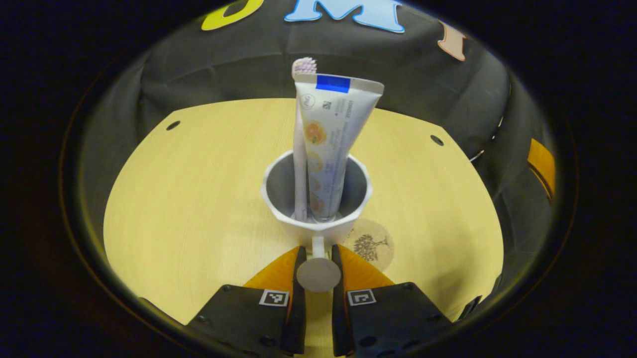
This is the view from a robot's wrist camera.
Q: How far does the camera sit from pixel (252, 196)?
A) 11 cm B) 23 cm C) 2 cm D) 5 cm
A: B) 23 cm
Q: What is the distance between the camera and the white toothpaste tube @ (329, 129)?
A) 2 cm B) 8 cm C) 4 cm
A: B) 8 cm
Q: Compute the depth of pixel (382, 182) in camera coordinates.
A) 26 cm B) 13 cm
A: A) 26 cm
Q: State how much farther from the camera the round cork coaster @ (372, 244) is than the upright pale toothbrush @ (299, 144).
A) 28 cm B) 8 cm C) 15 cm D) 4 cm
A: B) 8 cm
